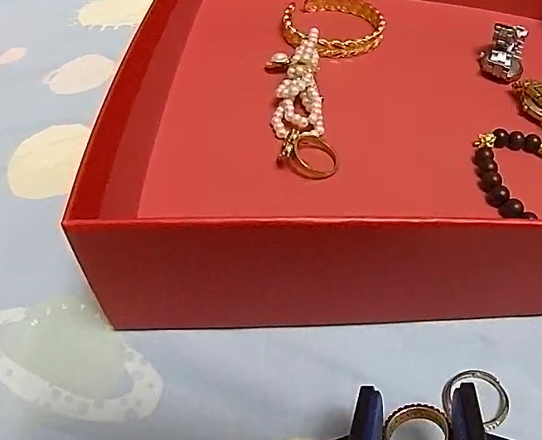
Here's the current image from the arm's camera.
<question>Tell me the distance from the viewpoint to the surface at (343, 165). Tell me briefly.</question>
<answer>It's roughly 20.1 centimeters from the lens.</answer>
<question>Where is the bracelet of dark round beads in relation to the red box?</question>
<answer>The dark beaded bracelet is inside the red box.</answer>
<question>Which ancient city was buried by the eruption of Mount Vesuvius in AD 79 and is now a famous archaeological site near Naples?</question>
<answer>The city was Pompeii.</answer>
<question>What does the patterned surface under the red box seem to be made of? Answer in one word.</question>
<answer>Fabric</answer>
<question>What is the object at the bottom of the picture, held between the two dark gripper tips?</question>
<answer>A gold-coloured ring</answer>
